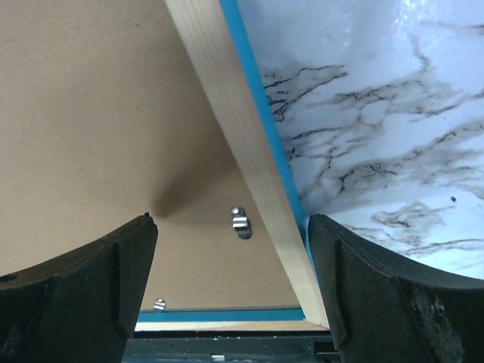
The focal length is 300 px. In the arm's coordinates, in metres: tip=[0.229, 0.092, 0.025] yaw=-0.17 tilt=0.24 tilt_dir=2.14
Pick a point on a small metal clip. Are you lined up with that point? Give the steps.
Small metal clip: at (240, 223)
Going straight down, the gripper lands at: (234, 211)
Error right in the image ≈ 0.003 m
Error up in the image ≈ -0.009 m
Image right, in the arm's axes = (cos(yaw), sin(yaw)) = (cos(-0.17), sin(-0.17)) = (0.986, -0.169)
Image up, in the arm's axes = (-sin(yaw), cos(yaw)) = (0.169, 0.986)
Move = error right × image right + error up × image up = 0.003 × (0.986, -0.169) + (-0.009) × (0.169, 0.986) = (0.001, -0.009) m
Target = tip + move = (0.229, 0.092) + (0.001, -0.009) = (0.230, 0.083) m
Distance to move = √(0.001² + (-0.009)²) = 0.009 m
Lined up (within 0.02 m)? 0.009 < 0.02, so yes
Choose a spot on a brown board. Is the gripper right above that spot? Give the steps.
Brown board: at (111, 138)
Going straight down, the gripper lands at: (234, 211)
Error right in the image ≈ -0.055 m
Error up in the image ≈ 0.041 m
Image right, in the arm's axes = (cos(yaw), sin(yaw)) = (cos(-0.17), sin(-0.17)) = (0.986, -0.169)
Image up, in the arm's axes = (-sin(yaw), cos(yaw)) = (0.169, 0.986)
Move = error right × image right + error up × image up = -0.055 × (0.986, -0.169) + 0.041 × (0.169, 0.986) = (-0.047, 0.050) m
Target = tip + move = (0.229, 0.092) + (-0.047, 0.050) = (0.182, 0.142) m
Distance to move = √((-0.047)² + 0.050²) = 0.069 m
Lined up (within 0.02 m)? 0.069 ≥ 0.02, so no
